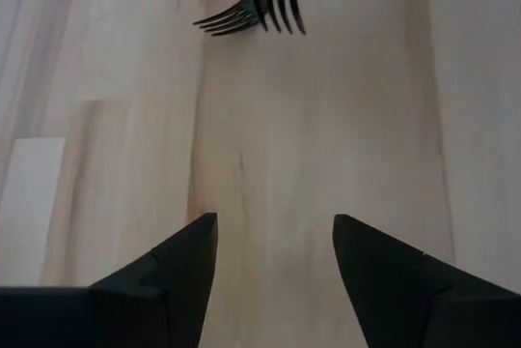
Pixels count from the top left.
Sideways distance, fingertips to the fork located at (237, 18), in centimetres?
2.0 cm to the left
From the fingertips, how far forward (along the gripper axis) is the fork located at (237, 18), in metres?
Around 0.130 m
